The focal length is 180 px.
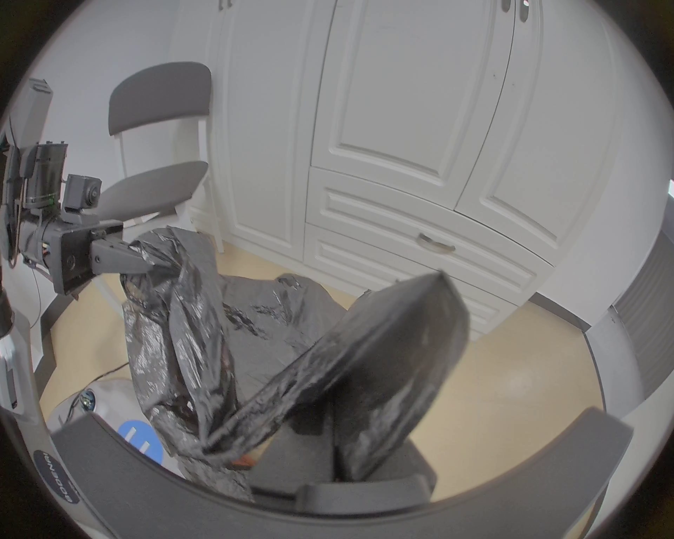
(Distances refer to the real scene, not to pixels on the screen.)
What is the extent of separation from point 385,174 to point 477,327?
0.648 m

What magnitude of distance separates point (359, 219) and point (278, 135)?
34.2 centimetres

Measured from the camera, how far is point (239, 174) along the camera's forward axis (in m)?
0.560

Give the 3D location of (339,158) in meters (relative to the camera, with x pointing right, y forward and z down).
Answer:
(0.008, 0.425, -0.288)

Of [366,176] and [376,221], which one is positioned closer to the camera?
[366,176]

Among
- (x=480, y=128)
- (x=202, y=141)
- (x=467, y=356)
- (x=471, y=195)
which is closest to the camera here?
(x=480, y=128)

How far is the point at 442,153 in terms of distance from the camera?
332 mm

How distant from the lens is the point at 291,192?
1.759ft

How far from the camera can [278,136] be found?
1.426 ft

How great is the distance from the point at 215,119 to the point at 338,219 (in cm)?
57.6

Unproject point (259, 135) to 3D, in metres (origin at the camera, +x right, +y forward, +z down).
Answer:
(-0.233, 0.446, -0.407)

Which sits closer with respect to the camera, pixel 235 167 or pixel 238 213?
pixel 235 167

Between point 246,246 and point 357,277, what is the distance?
1.766ft

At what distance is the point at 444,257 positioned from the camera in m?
0.479

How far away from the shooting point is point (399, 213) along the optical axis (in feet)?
1.504

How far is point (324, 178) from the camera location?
1.547ft

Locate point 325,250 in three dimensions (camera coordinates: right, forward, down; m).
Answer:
(-0.040, 0.635, -0.069)

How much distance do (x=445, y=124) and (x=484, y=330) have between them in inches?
27.99

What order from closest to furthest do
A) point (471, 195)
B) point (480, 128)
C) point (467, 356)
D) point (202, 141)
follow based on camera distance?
point (480, 128)
point (471, 195)
point (202, 141)
point (467, 356)

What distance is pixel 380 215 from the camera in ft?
1.581

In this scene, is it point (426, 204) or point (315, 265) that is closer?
point (426, 204)

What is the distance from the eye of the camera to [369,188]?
448mm

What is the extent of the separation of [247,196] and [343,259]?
42.9 cm
